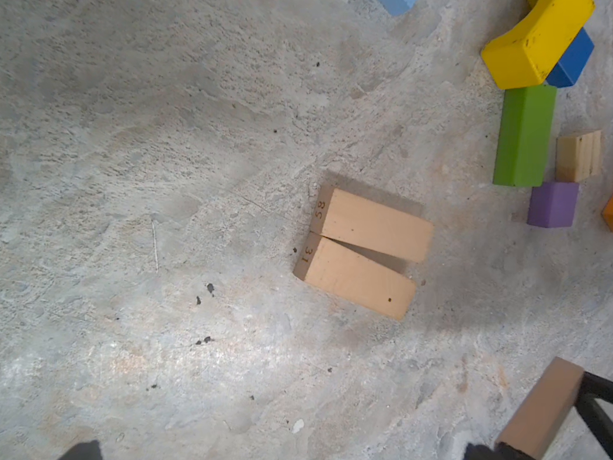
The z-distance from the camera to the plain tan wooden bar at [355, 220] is 21.2 centimetres.
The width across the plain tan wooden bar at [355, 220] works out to 2.4 centimetres.
